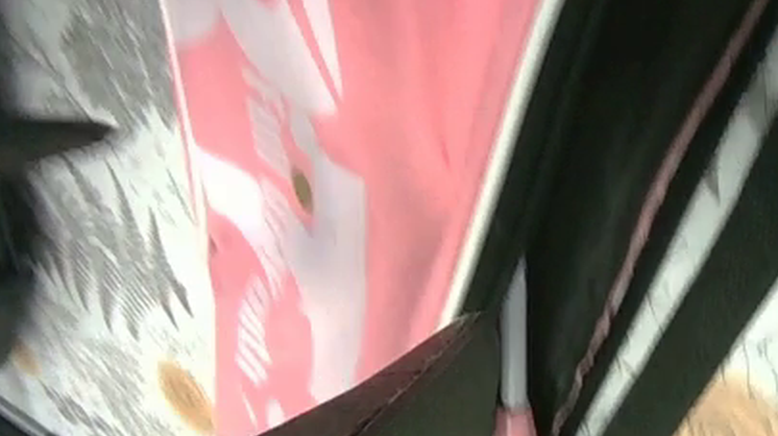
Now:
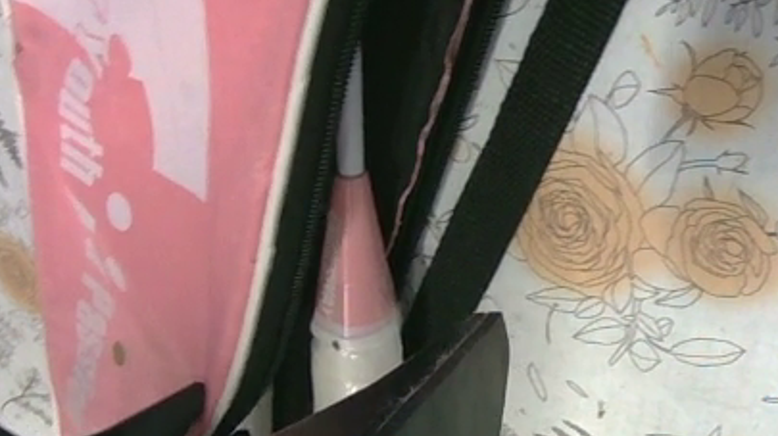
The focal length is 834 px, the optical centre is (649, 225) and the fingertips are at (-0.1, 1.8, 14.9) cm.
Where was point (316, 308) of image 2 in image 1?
out of view
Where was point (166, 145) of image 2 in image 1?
[322, 378]
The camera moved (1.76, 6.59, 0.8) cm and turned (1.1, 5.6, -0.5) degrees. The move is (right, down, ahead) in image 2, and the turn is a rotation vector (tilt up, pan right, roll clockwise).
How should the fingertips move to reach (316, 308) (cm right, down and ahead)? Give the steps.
In image 1: out of view, so can't triangulate
Estimated depth ≈ 23.2 cm
Right of the camera = (x - centre x) * depth / focal length = (316 - 649) * 23.2 / 834 = -9.3 cm
Down from the camera = (y - centre y) * depth / focal length = (308 - 225) * 23.2 / 834 = 2.3 cm
From the fingertips = (right, down, depth) - fingertips = (-9.3, 2.3, 23.2) - (-0.1, 1.8, 14.9) = (-9.2, 0.5, 8.3) cm
Between the fingers? no
